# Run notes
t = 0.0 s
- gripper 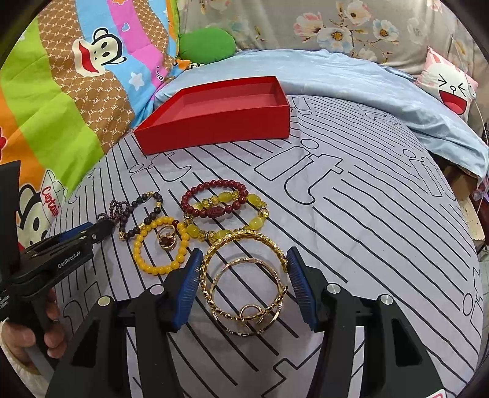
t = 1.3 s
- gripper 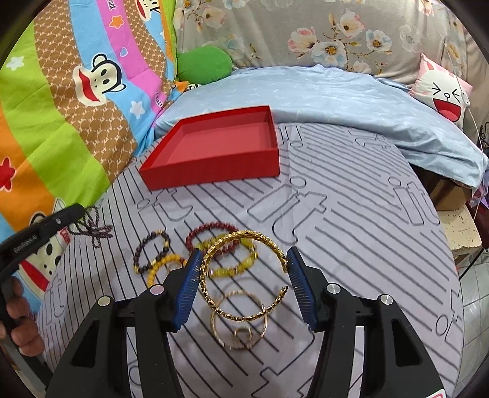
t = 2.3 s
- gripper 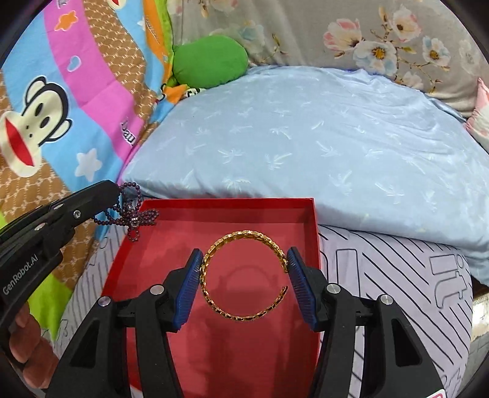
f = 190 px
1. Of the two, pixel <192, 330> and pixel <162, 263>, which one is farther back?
pixel <162, 263>
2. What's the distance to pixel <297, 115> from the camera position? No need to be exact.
15 inches
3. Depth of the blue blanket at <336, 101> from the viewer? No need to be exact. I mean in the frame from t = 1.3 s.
18 inches
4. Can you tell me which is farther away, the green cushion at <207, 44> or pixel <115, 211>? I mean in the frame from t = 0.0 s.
the green cushion at <207, 44>
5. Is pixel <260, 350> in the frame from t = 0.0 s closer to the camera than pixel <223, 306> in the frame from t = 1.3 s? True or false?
true
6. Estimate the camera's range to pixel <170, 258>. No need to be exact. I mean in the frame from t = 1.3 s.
9 inches
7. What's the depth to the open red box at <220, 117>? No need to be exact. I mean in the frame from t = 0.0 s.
9 inches
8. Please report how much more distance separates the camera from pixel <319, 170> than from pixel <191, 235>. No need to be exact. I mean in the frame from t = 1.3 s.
2 inches
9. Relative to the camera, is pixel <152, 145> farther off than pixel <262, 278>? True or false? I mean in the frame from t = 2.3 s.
true
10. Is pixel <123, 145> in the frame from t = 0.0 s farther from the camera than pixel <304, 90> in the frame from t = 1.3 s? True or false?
false
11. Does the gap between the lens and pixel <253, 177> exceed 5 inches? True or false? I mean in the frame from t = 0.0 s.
true
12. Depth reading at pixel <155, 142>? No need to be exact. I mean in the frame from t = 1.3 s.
20 inches
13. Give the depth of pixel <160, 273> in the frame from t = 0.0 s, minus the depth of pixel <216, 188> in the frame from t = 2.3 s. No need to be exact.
-5 inches
